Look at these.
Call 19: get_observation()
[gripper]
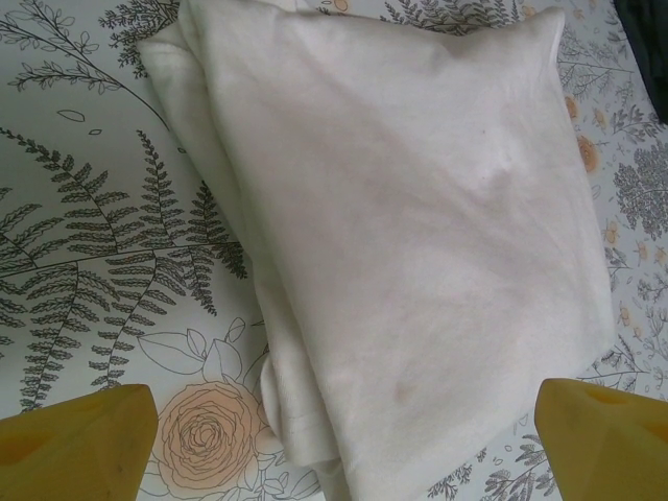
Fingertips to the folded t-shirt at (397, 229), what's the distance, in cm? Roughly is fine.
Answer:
About 9 cm.
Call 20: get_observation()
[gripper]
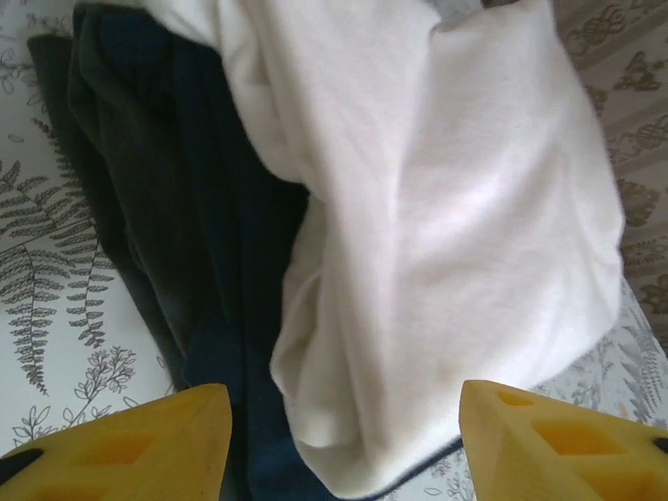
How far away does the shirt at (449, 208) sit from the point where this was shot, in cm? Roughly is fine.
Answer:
About 15 cm.
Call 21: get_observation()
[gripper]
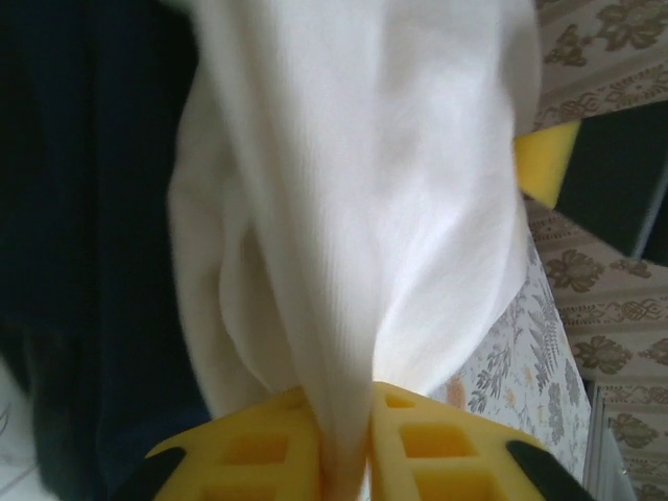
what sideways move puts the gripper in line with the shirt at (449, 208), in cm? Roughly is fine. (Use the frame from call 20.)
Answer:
Right 4 cm.
